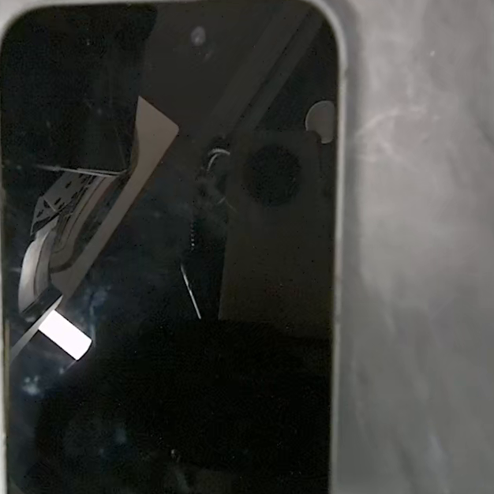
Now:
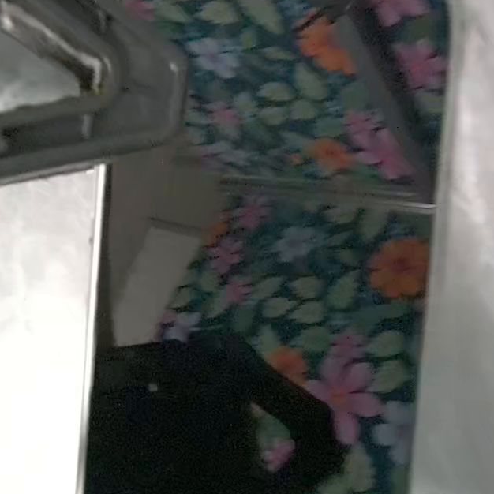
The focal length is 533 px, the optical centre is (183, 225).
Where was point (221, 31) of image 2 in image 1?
moved
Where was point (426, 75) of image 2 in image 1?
moved
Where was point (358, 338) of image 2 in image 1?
moved
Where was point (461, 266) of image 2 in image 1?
out of view
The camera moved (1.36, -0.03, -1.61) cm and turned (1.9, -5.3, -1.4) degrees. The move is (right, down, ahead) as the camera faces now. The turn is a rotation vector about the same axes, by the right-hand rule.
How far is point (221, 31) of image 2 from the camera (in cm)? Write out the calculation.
In image 1: it moved, so can't triangulate
Depth ~ 12.6 cm
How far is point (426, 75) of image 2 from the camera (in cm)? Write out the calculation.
In image 1: it moved, so can't triangulate
Depth ~ 11.8 cm
